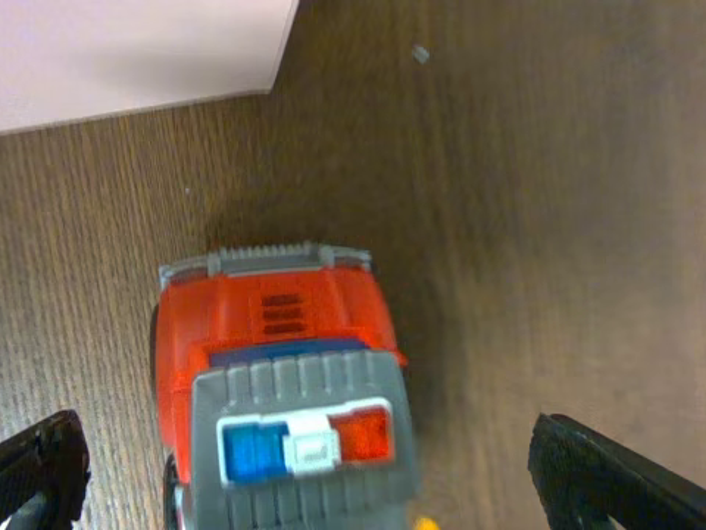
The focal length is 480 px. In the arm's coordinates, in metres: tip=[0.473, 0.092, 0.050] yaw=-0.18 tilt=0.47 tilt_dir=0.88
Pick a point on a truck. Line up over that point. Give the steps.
Truck: pixel (283, 407)
Where the gripper would land: (312, 438)
Error right in the picture ≈ -0.008 m
Error up in the picture ≈ 0.010 m
Picture right, in the arm's axes = (cos(yaw), sin(yaw)) = (cos(-0.18), sin(-0.18)) = (0.984, -0.179)
Picture up, in the arm's axes = (-sin(yaw), cos(yaw)) = (0.179, 0.984)
Move = error right · picture right + error up · picture up = -0.008 · (0.984, -0.179) + 0.010 · (0.179, 0.984) = (-0.006, 0.011) m
New position = tip + move = (0.473, 0.092) + (-0.006, 0.011) = (0.467, 0.103) m
Length of the move = √((-0.006)² + 0.011²) = 0.013 m
Lined up already (within 0.02 m)? 0.013 < 0.02, so yes
